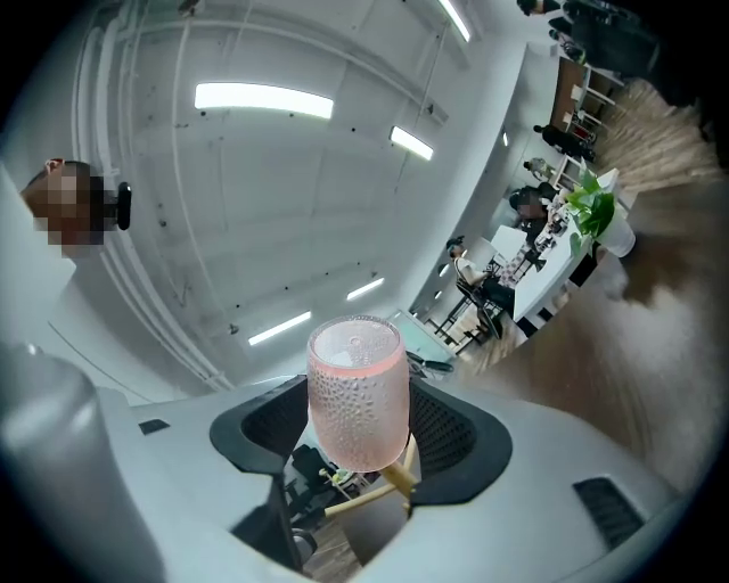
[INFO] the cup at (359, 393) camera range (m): 0.07
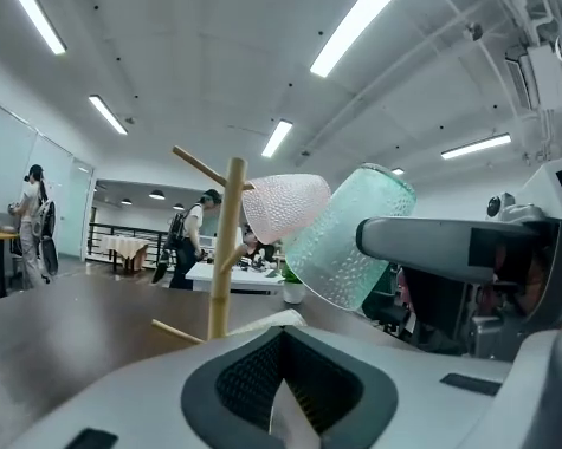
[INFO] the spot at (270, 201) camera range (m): 0.18
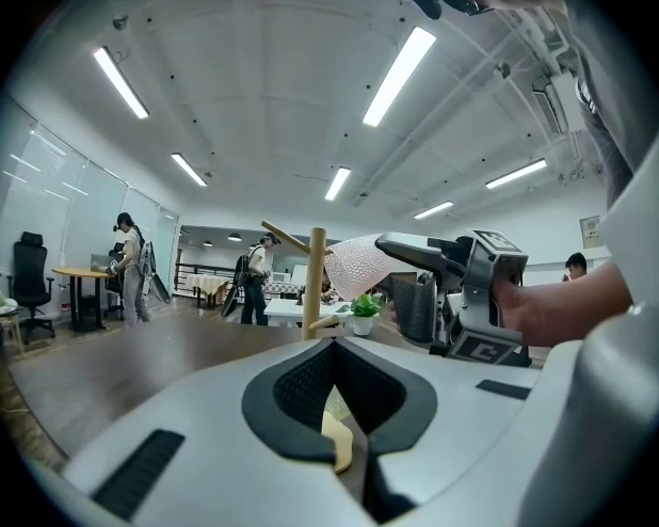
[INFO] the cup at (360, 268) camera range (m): 0.21
